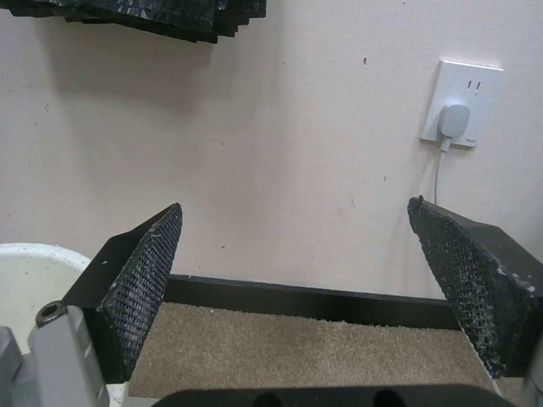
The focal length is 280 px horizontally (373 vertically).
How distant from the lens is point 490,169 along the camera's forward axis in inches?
16.84

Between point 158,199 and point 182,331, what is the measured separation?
0.20m

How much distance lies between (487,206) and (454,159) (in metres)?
0.10

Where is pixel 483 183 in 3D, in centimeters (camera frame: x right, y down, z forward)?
(34.8, -2.4, 43.8)

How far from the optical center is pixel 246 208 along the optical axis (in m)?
0.48

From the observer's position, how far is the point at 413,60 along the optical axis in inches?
14.75

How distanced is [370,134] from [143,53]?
13.80 inches

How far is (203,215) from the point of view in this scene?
488 millimetres

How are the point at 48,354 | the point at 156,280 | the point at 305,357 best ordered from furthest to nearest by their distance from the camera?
the point at 305,357, the point at 156,280, the point at 48,354

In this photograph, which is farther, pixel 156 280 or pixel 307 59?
pixel 307 59

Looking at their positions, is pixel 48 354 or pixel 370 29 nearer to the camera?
pixel 48 354

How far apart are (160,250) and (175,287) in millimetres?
478

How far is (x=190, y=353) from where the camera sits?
494 mm

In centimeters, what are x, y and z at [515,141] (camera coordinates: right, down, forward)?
(37.2, -7.1, 40.8)

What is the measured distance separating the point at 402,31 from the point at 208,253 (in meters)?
0.42

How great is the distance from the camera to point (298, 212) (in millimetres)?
476

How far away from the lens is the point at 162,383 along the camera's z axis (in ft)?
1.49

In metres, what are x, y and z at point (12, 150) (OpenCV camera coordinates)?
(-0.441, -0.067, 0.455)

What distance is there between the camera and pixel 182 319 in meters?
0.54

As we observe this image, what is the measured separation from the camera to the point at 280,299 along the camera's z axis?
0.54 meters

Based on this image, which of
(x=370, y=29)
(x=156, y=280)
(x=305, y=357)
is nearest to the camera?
(x=156, y=280)

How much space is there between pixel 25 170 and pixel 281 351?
0.52 metres

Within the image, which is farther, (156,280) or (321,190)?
(321,190)
